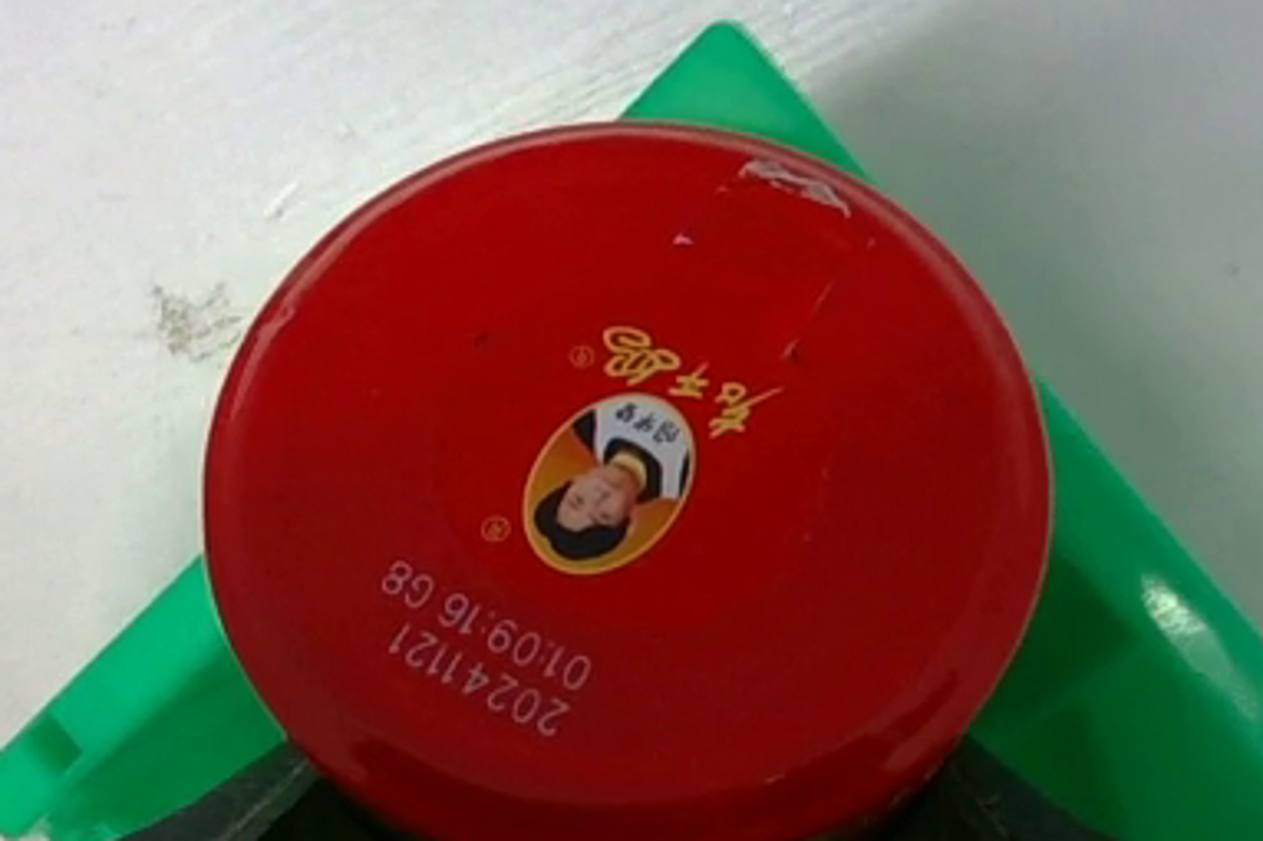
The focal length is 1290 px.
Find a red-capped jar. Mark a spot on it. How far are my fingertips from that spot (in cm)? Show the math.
Where the fingertips would meet: pixel (646, 735), depth ≈ 14.9 cm
Red-capped jar: pixel (628, 460), depth ≈ 9.7 cm
Ahead = object depth − fingertip depth = 9.7 − 14.9 = -5.2 cm
Right of the fingertips ≈ 0.1 cm
Down from the fingertips ≈ -2.7 cm
Straight-line distance = √(ahead² + right² + down²) = √((-5.2)² + 0.1² + (-2.7)²) = 5.9 cm
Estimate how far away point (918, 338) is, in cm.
10.1
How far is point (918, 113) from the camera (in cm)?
20.2
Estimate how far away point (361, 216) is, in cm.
10.7
